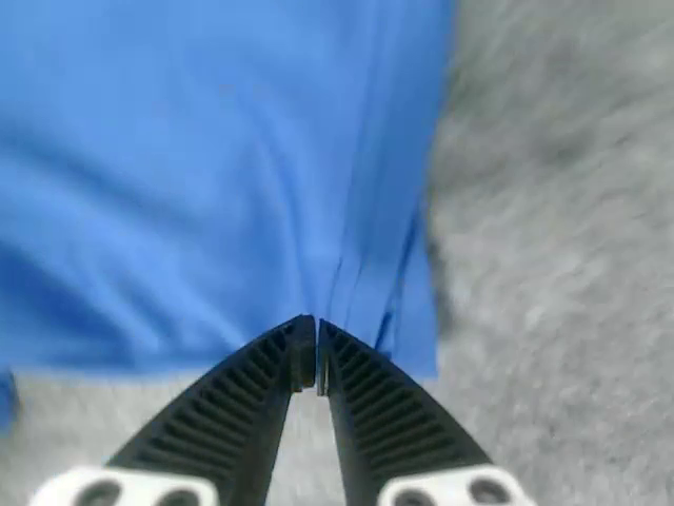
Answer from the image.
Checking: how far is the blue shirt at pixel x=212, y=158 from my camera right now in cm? Roughly 14.7 cm from the viewpoint.
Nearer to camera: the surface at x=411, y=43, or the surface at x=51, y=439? The surface at x=411, y=43, by the look of it.
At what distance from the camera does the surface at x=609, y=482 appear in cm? It's about 20.7 cm away.
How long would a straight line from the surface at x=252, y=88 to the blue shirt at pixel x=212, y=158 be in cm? The distance is about 2.6 cm.
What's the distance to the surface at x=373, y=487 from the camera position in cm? Roughly 7.9 cm.
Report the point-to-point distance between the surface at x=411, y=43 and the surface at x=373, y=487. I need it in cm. The distance is about 10.6 cm.
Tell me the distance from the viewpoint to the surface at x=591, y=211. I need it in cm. About 14.3 cm.
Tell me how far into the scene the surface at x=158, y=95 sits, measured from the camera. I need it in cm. The camera is 13.9 cm from the surface at x=158, y=95.
